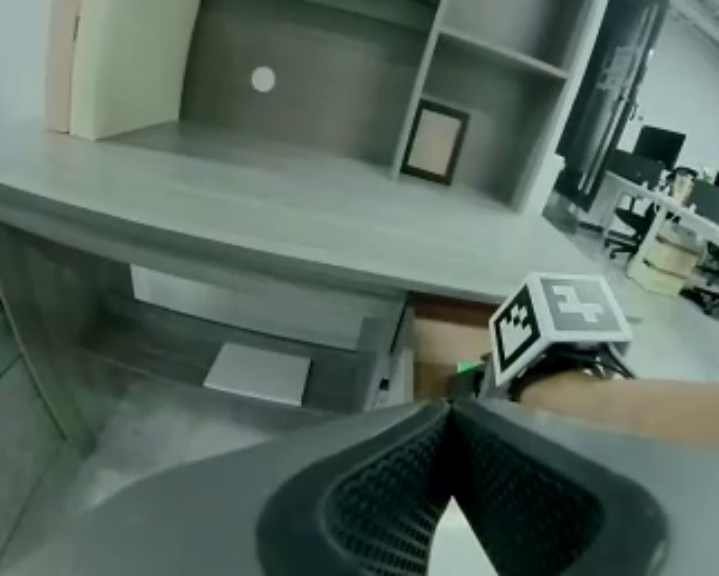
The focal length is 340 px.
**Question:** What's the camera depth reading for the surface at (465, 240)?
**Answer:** Roughly 1.4 ft.

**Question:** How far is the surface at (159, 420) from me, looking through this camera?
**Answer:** Its depth is about 2.1 ft.

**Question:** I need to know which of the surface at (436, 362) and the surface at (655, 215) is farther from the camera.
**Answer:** My answer is the surface at (655, 215).

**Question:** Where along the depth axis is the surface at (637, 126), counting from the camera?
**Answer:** That's 7.9 ft.

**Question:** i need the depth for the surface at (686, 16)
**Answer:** Roughly 5.3 ft.

